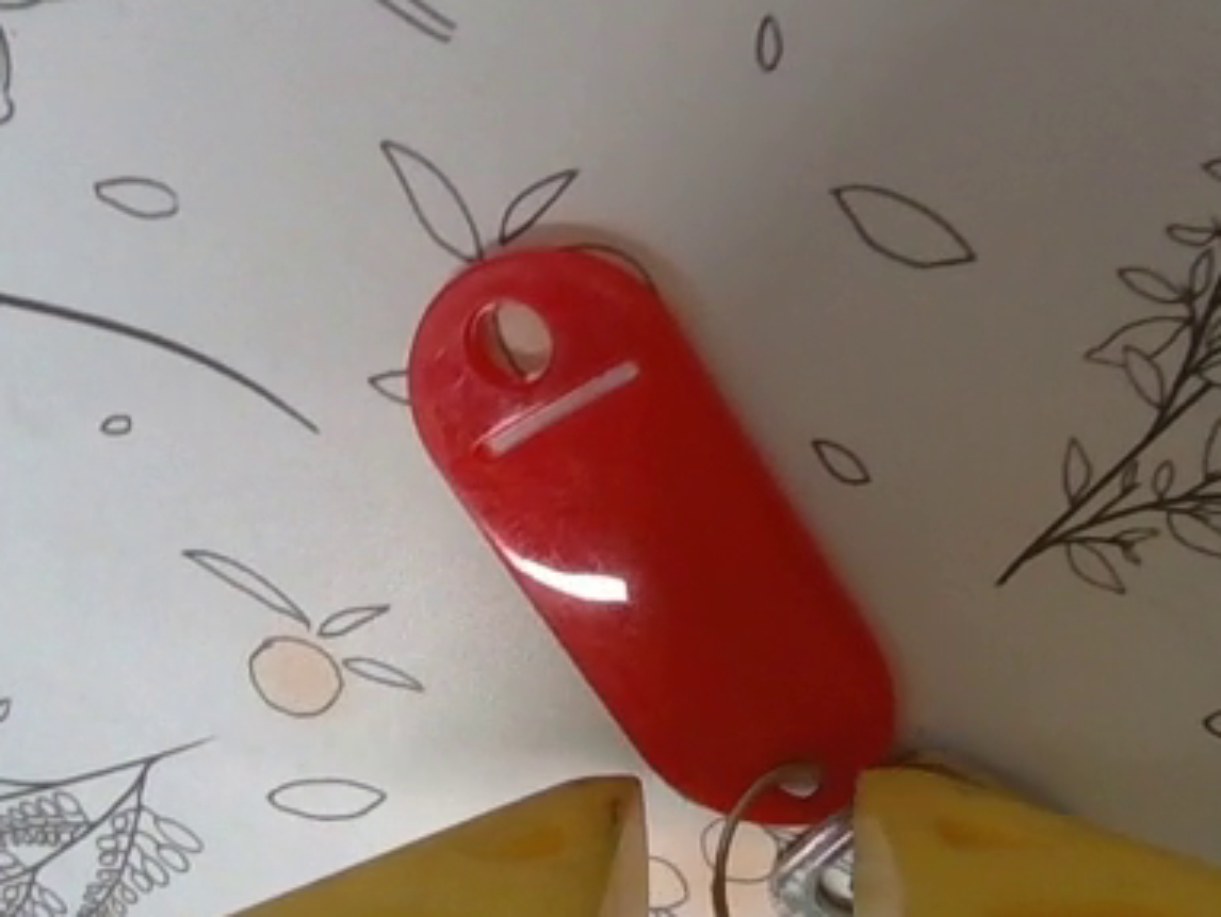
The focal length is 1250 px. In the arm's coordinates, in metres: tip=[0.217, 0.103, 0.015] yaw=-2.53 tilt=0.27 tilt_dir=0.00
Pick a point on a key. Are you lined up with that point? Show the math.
Key: pixel (647, 531)
Spot straight below the gripper: (763, 788)
Offset right in the picture ≈ -0.008 m
Offset up in the picture ≈ 0.022 m
Picture right, in the arm's axes = (cos(yaw), sin(yaw)) = (cos(-2.53), sin(-2.53)) = (-0.819, -0.574)
Picture up, in the arm's axes = (-sin(yaw), cos(yaw)) = (0.574, -0.819)
Move = offset right × picture right + offset up × picture up = -0.008 × (-0.819, -0.574) + 0.022 × (0.574, -0.819) = (0.019, -0.013) m
New position = tip + move = (0.217, 0.103) + (0.019, -0.013) = (0.236, 0.090) m
Length of the move = √(0.019² + (-0.013)²) = 0.023 m
Lined up (within 0.02 m)? 0.023 ≥ 0.02, so no
